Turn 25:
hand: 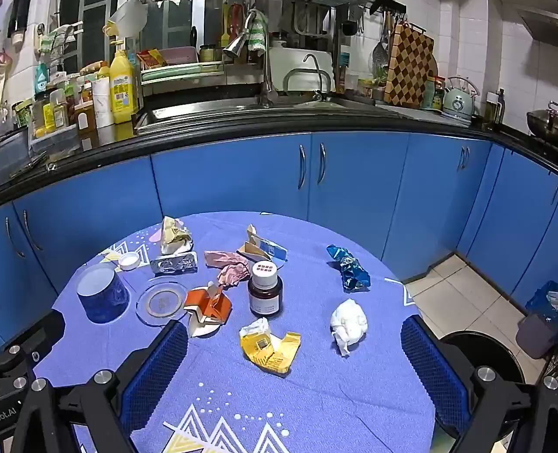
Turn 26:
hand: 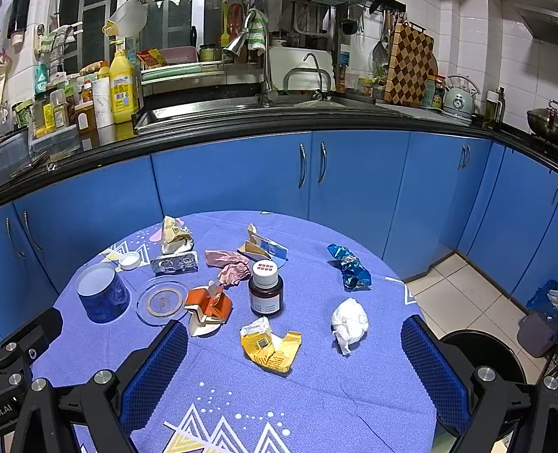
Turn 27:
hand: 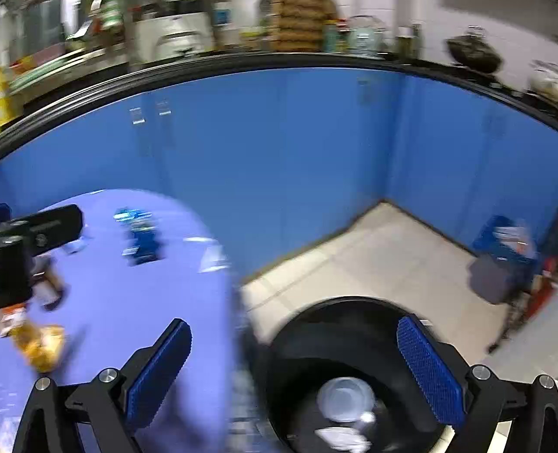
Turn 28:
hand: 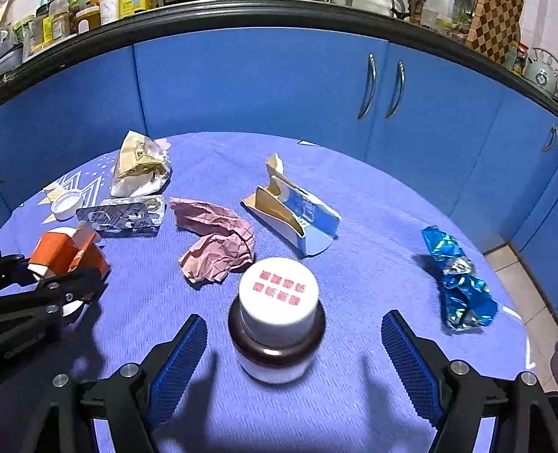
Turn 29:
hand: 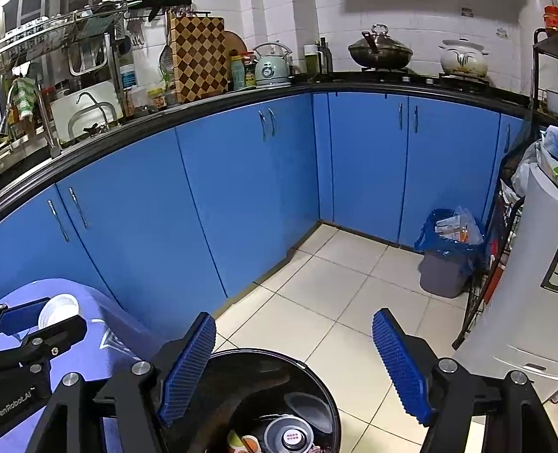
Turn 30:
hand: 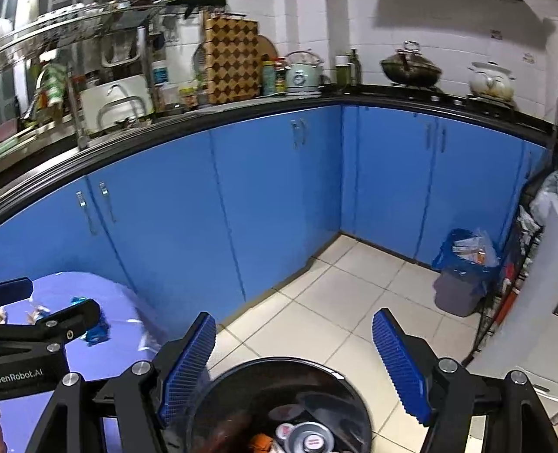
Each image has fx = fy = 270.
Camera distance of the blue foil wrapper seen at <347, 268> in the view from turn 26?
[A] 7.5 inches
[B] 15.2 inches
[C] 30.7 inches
B
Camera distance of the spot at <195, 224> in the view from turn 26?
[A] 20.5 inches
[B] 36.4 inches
A
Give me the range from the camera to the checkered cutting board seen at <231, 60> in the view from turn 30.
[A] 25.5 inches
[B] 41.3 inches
B
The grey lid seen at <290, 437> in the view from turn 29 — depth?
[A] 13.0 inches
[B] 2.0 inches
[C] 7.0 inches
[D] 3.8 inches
A
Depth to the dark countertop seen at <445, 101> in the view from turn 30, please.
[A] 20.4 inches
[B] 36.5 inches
B
